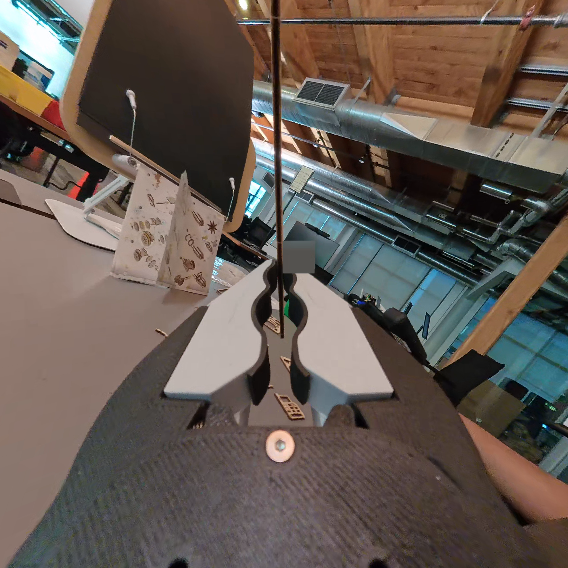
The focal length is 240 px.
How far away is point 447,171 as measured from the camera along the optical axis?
12.431 feet

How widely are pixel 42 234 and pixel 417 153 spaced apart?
3.297 meters

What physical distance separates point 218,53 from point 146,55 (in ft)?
0.618

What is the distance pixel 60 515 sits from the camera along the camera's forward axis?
0.044 meters

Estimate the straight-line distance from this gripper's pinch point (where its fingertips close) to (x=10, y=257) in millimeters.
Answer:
286

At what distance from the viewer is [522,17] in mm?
1463

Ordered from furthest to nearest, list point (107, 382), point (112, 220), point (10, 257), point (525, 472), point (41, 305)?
point (112, 220) > point (525, 472) > point (10, 257) > point (41, 305) > point (107, 382)

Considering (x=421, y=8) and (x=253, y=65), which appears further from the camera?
(x=421, y=8)

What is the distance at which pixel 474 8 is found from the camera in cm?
200.4

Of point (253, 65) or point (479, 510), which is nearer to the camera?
point (479, 510)

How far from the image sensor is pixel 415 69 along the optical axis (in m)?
2.740

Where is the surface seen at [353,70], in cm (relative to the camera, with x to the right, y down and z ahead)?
(94.6, -289.9, 323.6)

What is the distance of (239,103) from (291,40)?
3.779 metres

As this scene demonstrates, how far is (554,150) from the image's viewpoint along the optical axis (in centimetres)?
197.2

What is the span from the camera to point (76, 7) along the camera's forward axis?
3.507m

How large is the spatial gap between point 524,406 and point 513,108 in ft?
12.015

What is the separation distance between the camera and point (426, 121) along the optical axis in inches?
96.82

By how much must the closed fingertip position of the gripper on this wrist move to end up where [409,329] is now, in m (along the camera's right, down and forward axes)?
(0.211, 0.091, 0.248)

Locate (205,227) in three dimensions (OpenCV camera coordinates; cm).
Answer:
(-14.7, -10.5, 44.7)

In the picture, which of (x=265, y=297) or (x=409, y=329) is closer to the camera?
(x=265, y=297)

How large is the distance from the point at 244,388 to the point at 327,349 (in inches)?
1.12

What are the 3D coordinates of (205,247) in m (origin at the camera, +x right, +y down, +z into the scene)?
(-0.149, -0.069, 0.451)

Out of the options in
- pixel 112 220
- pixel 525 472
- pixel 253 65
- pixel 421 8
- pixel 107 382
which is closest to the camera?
pixel 107 382

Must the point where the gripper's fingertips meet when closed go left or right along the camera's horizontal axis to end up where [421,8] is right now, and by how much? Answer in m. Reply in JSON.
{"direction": "right", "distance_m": 1.273}

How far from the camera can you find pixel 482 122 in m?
2.421

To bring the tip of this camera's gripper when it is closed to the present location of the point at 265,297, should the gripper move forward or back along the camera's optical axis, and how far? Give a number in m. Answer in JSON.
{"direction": "back", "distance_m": 0.051}

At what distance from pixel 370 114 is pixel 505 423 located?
4353 mm
